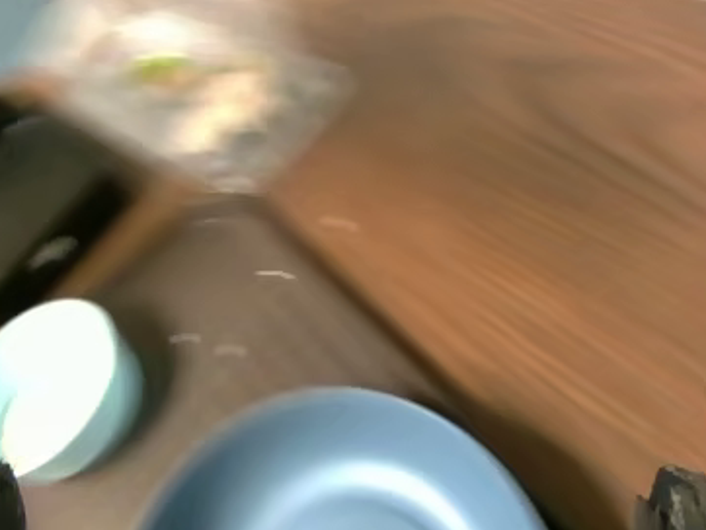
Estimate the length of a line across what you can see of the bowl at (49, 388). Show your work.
Actual span ≈ 11.7 cm
Edge pixels: (35, 481), (51, 302)
Apparent span = sqrt((51 - 35)^2 + (481 - 302)^2) = 180 px
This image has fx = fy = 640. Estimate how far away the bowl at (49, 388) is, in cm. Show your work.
Distance from the camera = focal length * actual span / apparent span = 640 * 11.7 / 180 = 41.6 cm
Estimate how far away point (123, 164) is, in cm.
57.3
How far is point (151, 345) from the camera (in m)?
0.439
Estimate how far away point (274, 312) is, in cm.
40.8
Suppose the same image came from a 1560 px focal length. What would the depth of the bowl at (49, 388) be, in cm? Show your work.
Distance from the camera = focal length * actual span / apparent span = 1560 * 11.7 / 180 = 101.4 cm
